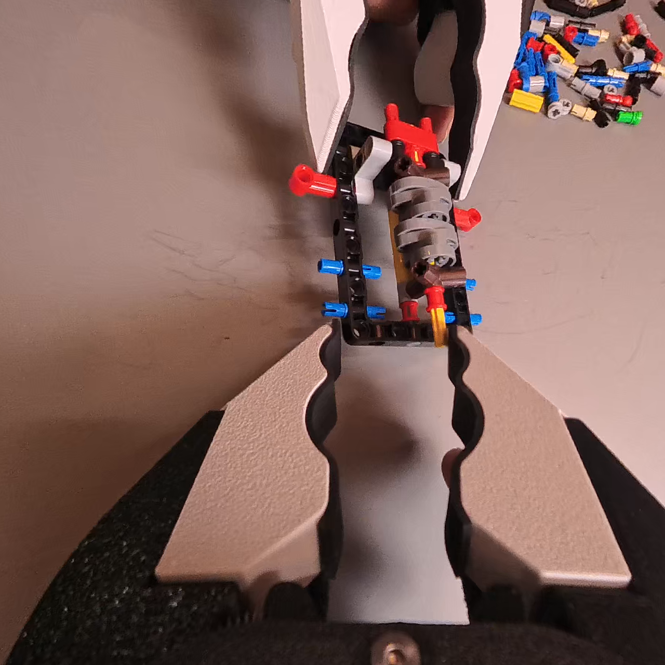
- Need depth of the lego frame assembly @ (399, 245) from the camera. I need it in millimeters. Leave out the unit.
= 152
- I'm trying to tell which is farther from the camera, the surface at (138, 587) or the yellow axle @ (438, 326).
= yellow axle @ (438, 326)
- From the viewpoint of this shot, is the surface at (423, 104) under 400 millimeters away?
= yes
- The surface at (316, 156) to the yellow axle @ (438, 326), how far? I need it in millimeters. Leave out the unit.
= 77
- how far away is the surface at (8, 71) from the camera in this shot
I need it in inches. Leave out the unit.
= 9.5
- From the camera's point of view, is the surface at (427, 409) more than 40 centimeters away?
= no
